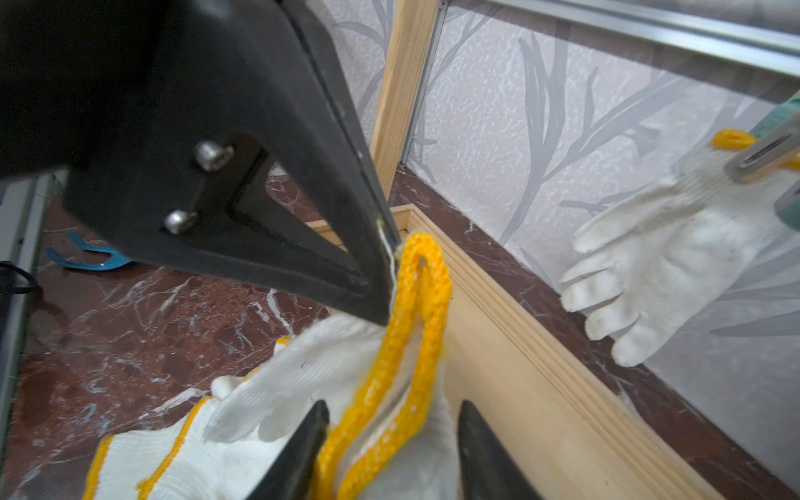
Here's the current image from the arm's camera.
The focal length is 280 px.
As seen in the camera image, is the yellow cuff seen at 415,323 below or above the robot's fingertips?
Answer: above
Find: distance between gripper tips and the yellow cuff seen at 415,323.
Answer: 4 centimetres
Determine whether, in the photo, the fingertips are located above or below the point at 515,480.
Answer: above
